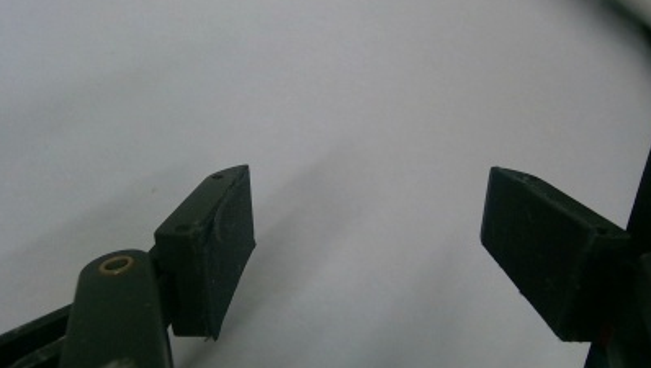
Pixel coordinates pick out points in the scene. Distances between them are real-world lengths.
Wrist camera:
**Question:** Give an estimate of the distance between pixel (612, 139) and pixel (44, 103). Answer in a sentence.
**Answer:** The direct distance between pixel (612, 139) and pixel (44, 103) works out to 334mm.

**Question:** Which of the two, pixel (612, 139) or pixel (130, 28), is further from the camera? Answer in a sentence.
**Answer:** Between pixel (612, 139) and pixel (130, 28), the more distant from the lens is pixel (612, 139).

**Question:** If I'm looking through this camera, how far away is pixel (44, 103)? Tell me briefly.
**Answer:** Pixel (44, 103) lies at roughly 136mm from the camera.

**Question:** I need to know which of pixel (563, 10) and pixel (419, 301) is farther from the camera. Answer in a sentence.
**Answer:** Of pixel (563, 10) and pixel (419, 301), the more remote from the camera is pixel (563, 10).

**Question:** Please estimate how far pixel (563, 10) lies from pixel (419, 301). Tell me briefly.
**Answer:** Going straight from pixel (563, 10) to pixel (419, 301) covers 310mm.

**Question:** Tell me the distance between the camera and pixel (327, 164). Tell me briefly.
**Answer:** The distance from the camera to pixel (327, 164) is 165mm.

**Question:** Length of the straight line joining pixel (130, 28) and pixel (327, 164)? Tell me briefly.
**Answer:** Measured point to point, pixel (130, 28) and pixel (327, 164) are 109mm apart.

